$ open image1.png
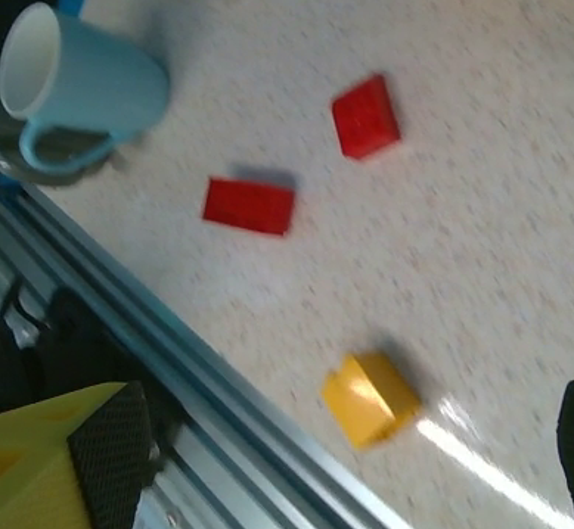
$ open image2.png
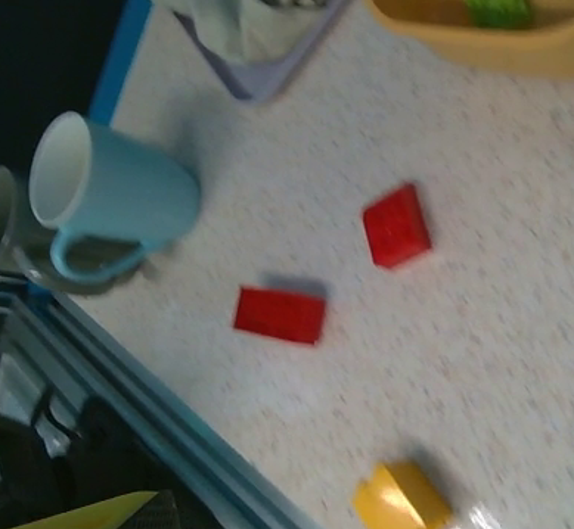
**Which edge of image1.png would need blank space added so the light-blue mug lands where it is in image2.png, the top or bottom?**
top

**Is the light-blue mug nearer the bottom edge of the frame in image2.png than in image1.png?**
yes

